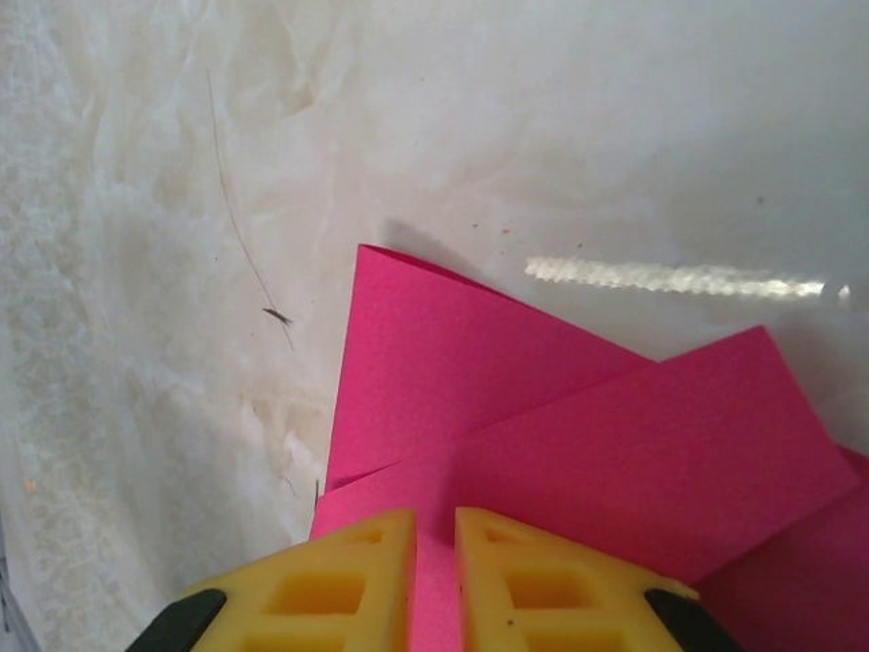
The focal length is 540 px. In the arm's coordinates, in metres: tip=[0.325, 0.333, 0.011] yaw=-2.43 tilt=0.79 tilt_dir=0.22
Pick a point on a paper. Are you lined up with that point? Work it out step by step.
Paper: at (545, 408)
Where the gripper would land if lowered vertically: (438, 533)
Offset right in the picture ≈ 0.021 m
Offset up in the picture ≈ 0.026 m
Picture right, in the arm's axes = (cos(yaw), sin(yaw)) = (cos(-2.43), sin(-2.43)) = (-0.757, -0.653)
Picture up, in the arm's axes = (-sin(yaw), cos(yaw)) = (0.653, -0.757)
Move = offset right * picture right + offset up * picture up = 0.021 * (-0.757, -0.653) + 0.026 * (0.653, -0.757) = (0.001, -0.033) m
New position = tip + move = (0.325, 0.333) + (0.001, -0.033) = (0.326, 0.300) m
Distance to move = sqrt(0.001^2 + (-0.033)^2) = 0.033 m
Lined up (within 0.02 m)? 0.033 >= 0.02, so no
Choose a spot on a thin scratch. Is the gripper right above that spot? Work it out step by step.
Thin scratch: at (241, 242)
Where the gripper would land if lowered vertically: (438, 533)
Offset right in the picture ≈ -0.068 m
Offset up in the picture ≈ 0.053 m
Picture right, in the arm's axes = (cos(yaw), sin(yaw)) = (cos(-2.43), sin(-2.43)) = (-0.757, -0.653)
Picture up, in the arm's axes = (-sin(yaw), cos(yaw)) = (0.653, -0.757)
Move = offset right * picture right + offset up * picture up = -0.068 * (-0.757, -0.653) + 0.053 * (0.653, -0.757) = (0.086, 0.004) m
New position = tip + move = (0.325, 0.333) + (0.086, 0.004) = (0.411, 0.337) m
Distance to move = sqrt(0.086^2 + 0.004^2) = 0.086 m
Lined up (within 0.02 m)? 0.086 >= 0.02, so no
